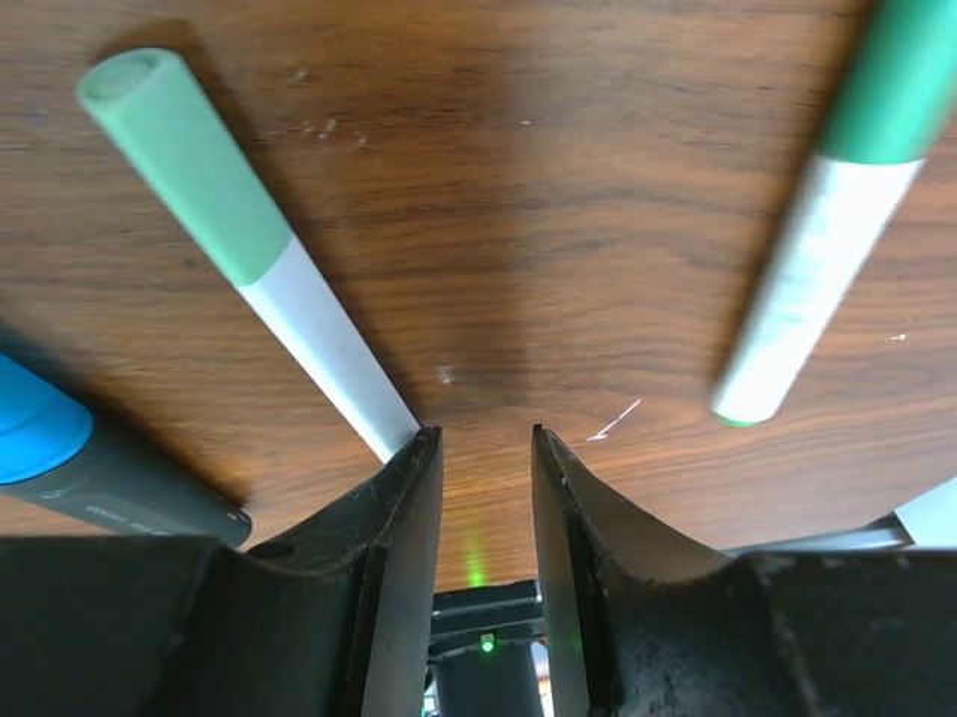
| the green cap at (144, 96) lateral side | left |
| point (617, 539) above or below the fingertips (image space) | below |
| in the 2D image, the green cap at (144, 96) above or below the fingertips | above |
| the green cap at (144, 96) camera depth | 6.7 centimetres |
